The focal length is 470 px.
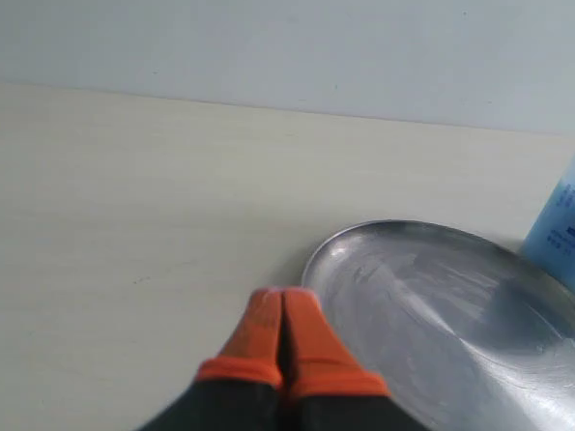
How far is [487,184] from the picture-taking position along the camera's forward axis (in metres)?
0.592

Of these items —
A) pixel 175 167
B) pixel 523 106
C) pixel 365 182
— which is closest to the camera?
pixel 175 167

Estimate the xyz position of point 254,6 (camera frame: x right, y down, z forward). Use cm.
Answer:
(-4.1, -26.0, 58.5)

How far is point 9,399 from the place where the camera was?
0.279 metres

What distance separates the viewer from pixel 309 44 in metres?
0.626

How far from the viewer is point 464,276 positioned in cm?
42.8

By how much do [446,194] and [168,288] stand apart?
342mm

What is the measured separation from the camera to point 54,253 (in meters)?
0.377

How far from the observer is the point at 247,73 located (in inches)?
25.12

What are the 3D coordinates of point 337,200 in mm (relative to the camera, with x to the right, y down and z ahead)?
(53, -16, 505)

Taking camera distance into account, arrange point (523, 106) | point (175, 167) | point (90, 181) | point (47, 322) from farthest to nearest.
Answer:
point (523, 106) → point (175, 167) → point (90, 181) → point (47, 322)

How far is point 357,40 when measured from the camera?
2.073 feet

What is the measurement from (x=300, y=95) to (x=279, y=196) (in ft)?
0.764

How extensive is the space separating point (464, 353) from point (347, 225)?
161mm

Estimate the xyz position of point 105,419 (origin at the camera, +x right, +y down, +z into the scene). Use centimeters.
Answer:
(-10.5, 11.7, 27.9)

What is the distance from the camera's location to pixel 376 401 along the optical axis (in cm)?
7.4

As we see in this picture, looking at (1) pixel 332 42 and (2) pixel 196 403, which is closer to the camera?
(2) pixel 196 403

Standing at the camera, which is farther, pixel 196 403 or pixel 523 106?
pixel 523 106

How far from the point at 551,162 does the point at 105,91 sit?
61.9 cm

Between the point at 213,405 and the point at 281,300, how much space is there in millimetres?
42

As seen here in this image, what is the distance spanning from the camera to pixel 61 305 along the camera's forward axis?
0.338 m

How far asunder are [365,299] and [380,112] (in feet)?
1.302

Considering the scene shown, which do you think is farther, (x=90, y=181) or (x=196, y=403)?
(x=90, y=181)
